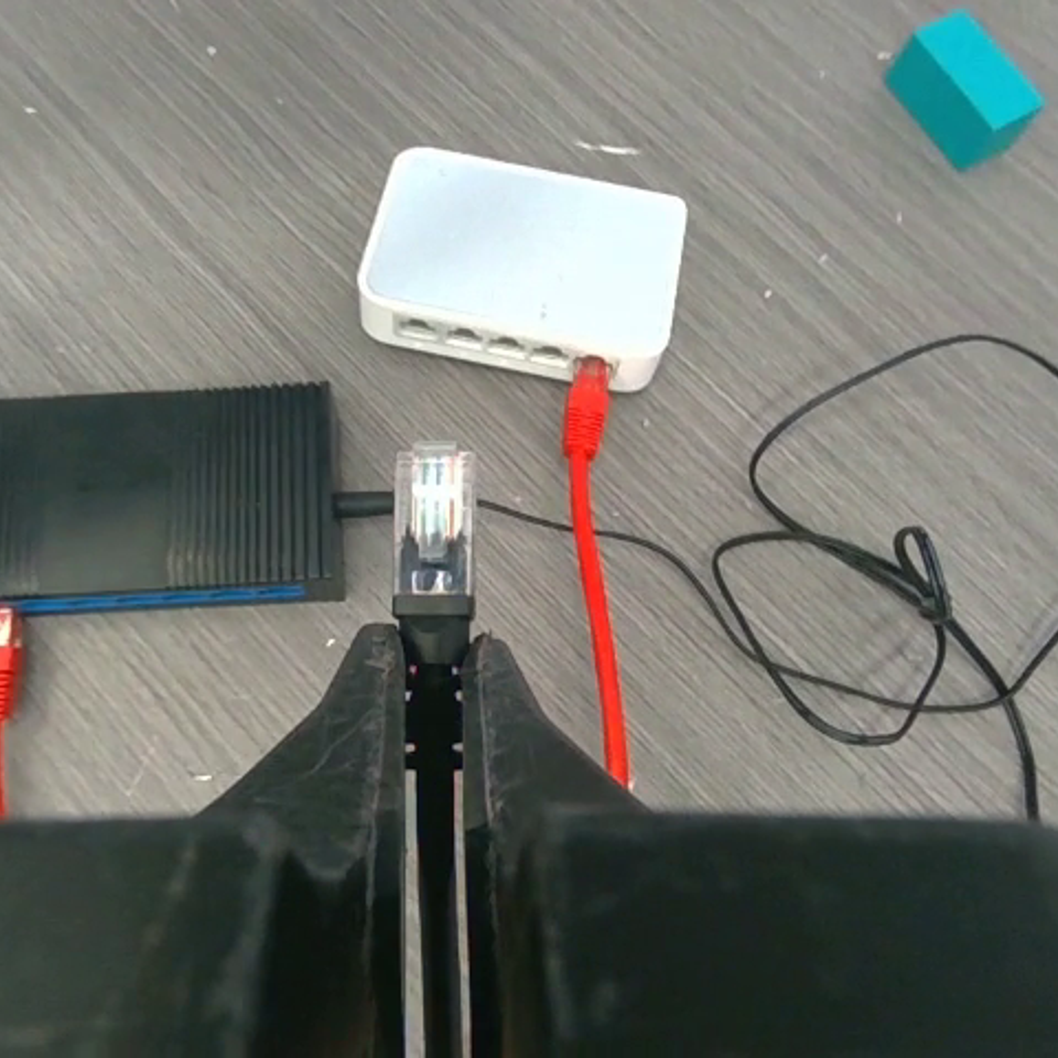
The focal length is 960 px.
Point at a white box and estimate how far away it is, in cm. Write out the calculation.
Location: (521, 258)
Endpoints: (369, 239), (674, 299)
Apparent size = √((674 − 369)² + (299 − 239)²) = 311 px
True size ≈ 10.3 cm
Depth = focal length × true size / apparent size = 960 × 10.3 / 311 = 31.8 cm
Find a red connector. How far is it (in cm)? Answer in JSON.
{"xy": [1, 627], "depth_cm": 28.7}
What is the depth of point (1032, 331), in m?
0.345
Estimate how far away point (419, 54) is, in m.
0.372
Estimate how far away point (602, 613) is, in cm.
27.4
